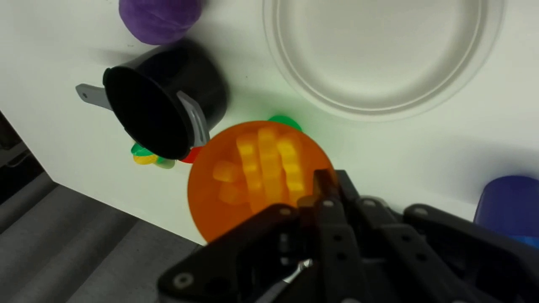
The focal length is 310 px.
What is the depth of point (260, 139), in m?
0.172
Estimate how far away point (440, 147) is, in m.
0.303
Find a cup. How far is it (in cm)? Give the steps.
Position in the image: (206, 202)
Endpoints: (187, 197), (317, 144)
Apparent size = √((317 − 187)² + (197 − 144)²) = 140 px
Real size ≈ 7.9 cm
Distance from the camera = focal length × real size / apparent size = 310 × 7.9 / 140 = 17.5 cm
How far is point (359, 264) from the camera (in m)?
0.086
